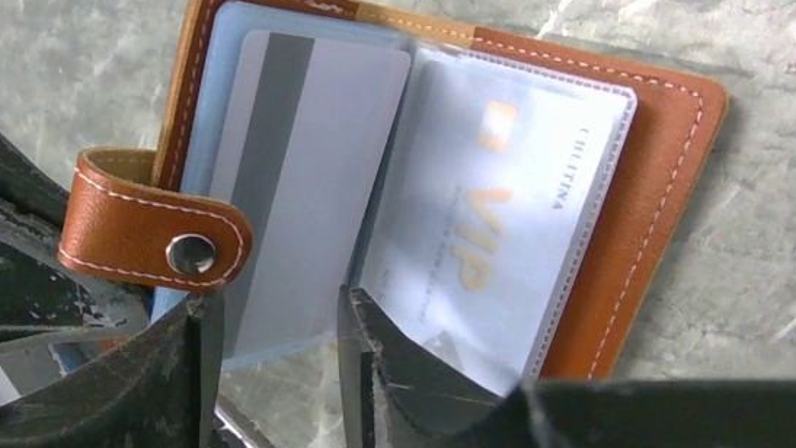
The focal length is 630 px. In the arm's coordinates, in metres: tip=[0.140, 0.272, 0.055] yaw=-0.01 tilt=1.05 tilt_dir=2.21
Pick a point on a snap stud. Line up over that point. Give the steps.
Snap stud: at (189, 253)
Where the gripper would land: (385, 277)
Error right in the image ≈ 0.004 m
Error up in the image ≈ 0.014 m
Image right, in the arm's axes = (cos(yaw), sin(yaw)) = (cos(-0.01), sin(-0.01)) = (1.000, -0.010)
Image up, in the arm's axes = (-sin(yaw), cos(yaw)) = (0.010, 1.000)
Move = error right · image right + error up · image up = 0.004 · (1.000, -0.010) + 0.014 · (0.010, 1.000) = (0.004, 0.014) m
Target = tip + move = (0.140, 0.272) + (0.004, 0.014) = (0.144, 0.286) m
Distance to move = √(0.004² + 0.014²) = 0.015 m
Lined up already (within 0.02 m)? 0.015 < 0.02, so yes
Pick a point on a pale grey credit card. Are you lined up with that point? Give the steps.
Pale grey credit card: at (317, 166)
Where the gripper would land: (385, 277)
Error right in the image ≈ 0.000 m
Error up in the image ≈ 0.031 m
Image right, in the arm's axes = (cos(yaw), sin(yaw)) = (cos(-0.01), sin(-0.01)) = (1.000, -0.010)
Image up, in the arm's axes = (-sin(yaw), cos(yaw)) = (0.010, 1.000)
Move = error right · image right + error up · image up = 0.000 · (1.000, -0.010) + 0.031 · (0.010, 1.000) = (0.000, 0.031) m
Target = tip + move = (0.140, 0.272) + (0.000, 0.031) = (0.140, 0.303) m
Distance to move = √(0.000² + 0.031²) = 0.031 m
Lined up (within 0.02 m)? 0.031 ≥ 0.02, so no
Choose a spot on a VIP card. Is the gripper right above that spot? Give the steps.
VIP card: at (491, 210)
Where the gripper would land: (385, 277)
Error right in the image ≈ 0.032 m
Error up in the image ≈ 0.020 m
Image right, in the arm's axes = (cos(yaw), sin(yaw)) = (cos(-0.01), sin(-0.01)) = (1.000, -0.010)
Image up, in the arm's axes = (-sin(yaw), cos(yaw)) = (0.010, 1.000)
Move = error right · image right + error up · image up = 0.032 · (1.000, -0.010) + 0.020 · (0.010, 1.000) = (0.032, 0.020) m
Target = tip + move = (0.140, 0.272) + (0.032, 0.020) = (0.172, 0.292) m
Distance to move = √(0.032² + 0.020²) = 0.038 m
Lined up (within 0.02 m)? 0.038 ≥ 0.02, so no
